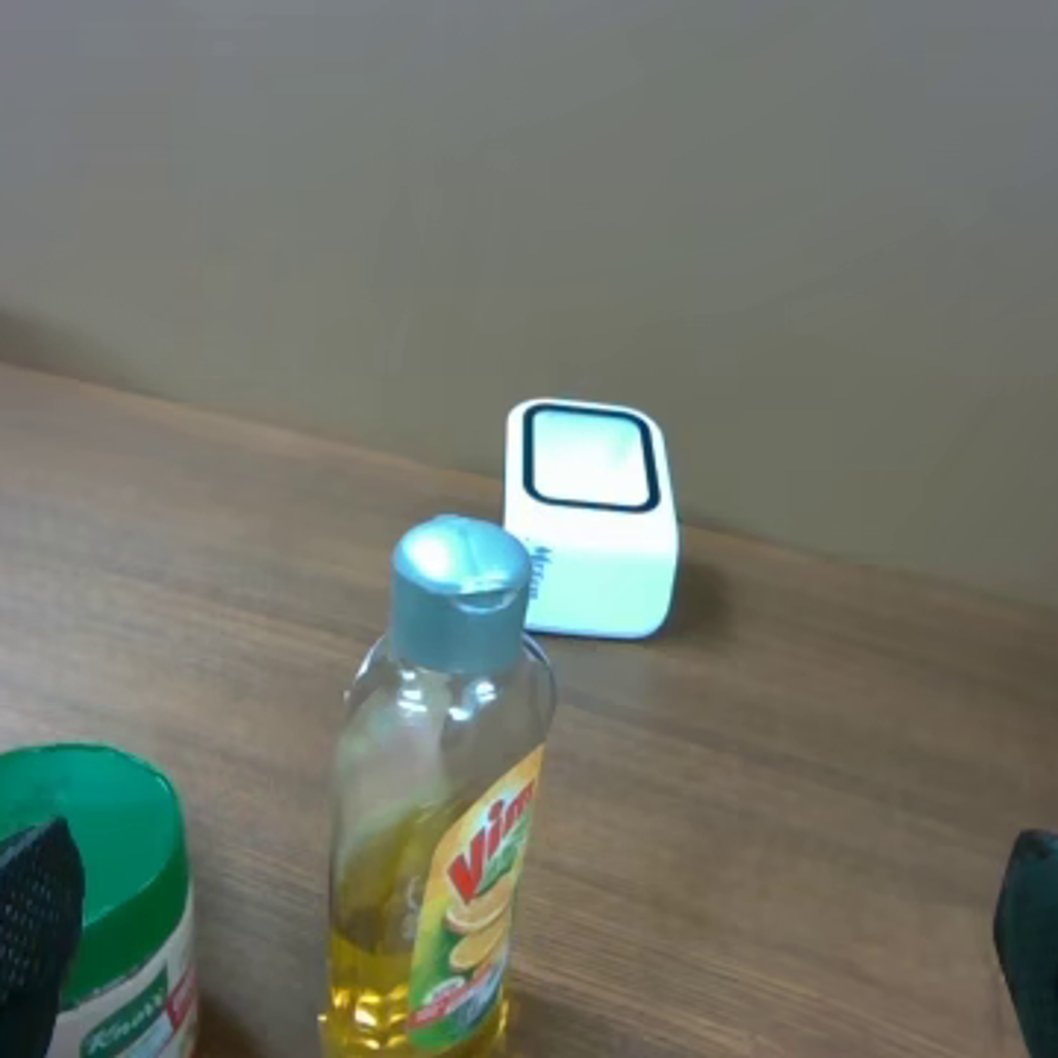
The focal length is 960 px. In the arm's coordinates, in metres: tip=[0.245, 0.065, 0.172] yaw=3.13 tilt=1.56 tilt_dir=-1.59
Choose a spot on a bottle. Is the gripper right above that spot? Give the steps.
Bottle: pixel (454, 689)
Going straight down, the gripper lands: below the image
Error right in the image ≈ -0.013 m
Error up in the image ≈ 0.104 m
Image right, in the arm's axes = (cos(yaw), sin(yaw)) = (cos(3.13), sin(3.13)) = (-1.000, 0.012)
Image up, in the arm's axes = (-sin(yaw), cos(yaw)) = (-0.012, -1.000)
Move = error right × image right + error up × image up = -0.013 × (-1.000, 0.012) + 0.104 × (-0.012, -1.000) = (0.012, -0.104) m
Target = tip + move = (0.245, 0.065) + (0.012, -0.104) = (0.257, -0.039) m
Distance to move = √(0.012² + (-0.104)²) = 0.105 m
Lined up (within 0.02 m)? 0.105 ≥ 0.02, so no
